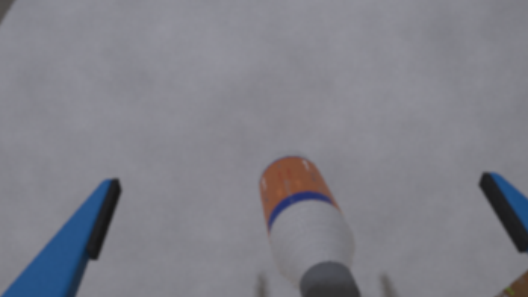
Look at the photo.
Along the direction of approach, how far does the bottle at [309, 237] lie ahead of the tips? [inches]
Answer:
Roughly 3.4 inches ahead of the tips.
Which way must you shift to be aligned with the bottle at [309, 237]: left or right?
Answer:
The answer is right.
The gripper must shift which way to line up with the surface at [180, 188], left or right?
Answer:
It's left for the surface at [180, 188].
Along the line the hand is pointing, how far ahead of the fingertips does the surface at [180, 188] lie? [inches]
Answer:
Roughly 7.4 inches ahead of the tips.
